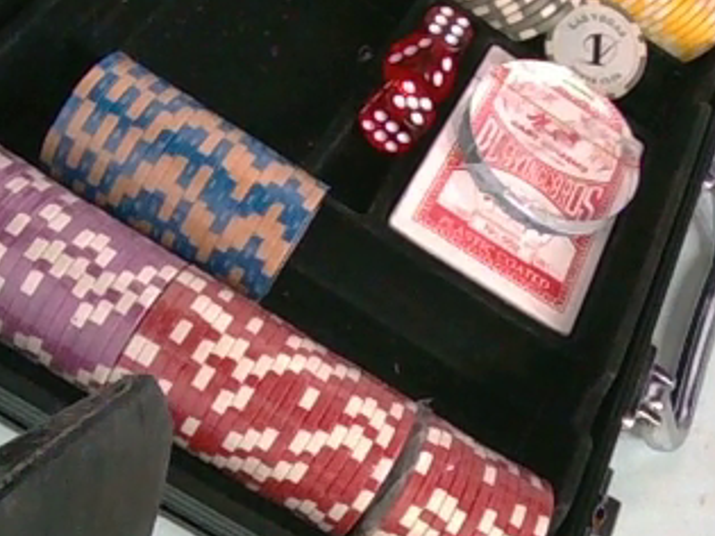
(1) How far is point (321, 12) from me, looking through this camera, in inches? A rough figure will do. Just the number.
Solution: 14
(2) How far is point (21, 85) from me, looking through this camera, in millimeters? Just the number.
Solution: 264
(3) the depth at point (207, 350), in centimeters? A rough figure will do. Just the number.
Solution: 23
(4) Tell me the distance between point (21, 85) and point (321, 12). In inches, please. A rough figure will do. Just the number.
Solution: 5
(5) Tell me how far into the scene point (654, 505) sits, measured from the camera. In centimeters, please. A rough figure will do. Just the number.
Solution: 31
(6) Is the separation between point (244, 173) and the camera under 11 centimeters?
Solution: Nope.
